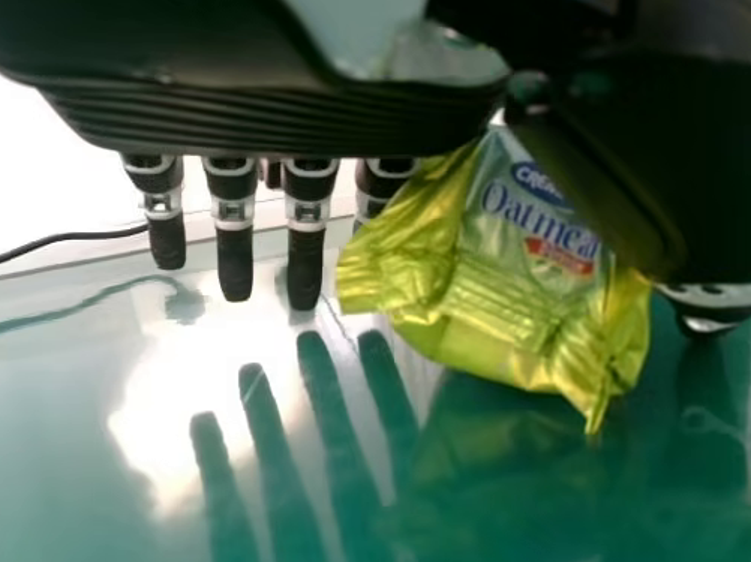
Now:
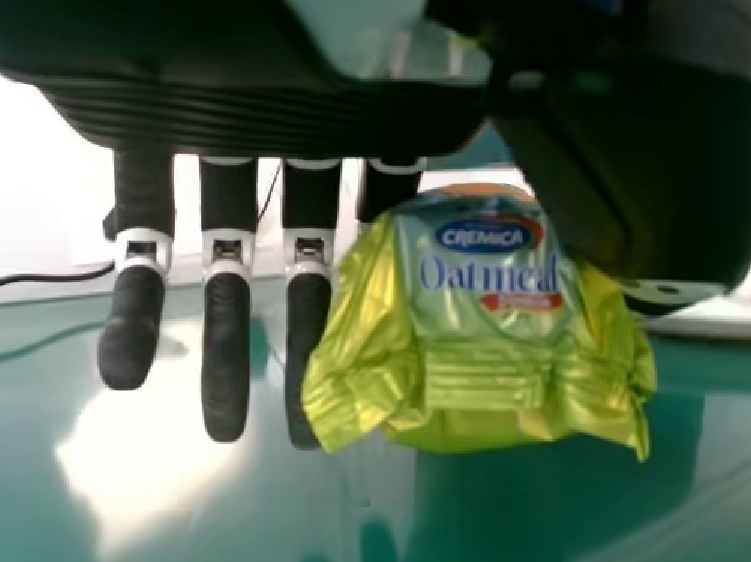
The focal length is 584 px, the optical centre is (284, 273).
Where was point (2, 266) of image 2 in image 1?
[45, 229]
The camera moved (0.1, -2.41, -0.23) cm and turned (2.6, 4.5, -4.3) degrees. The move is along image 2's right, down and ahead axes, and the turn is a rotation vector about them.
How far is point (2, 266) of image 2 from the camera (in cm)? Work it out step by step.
Same point in image 1: (45, 229)
Lens distortion: too large to triangulate
Depth ≈ 40.8 cm
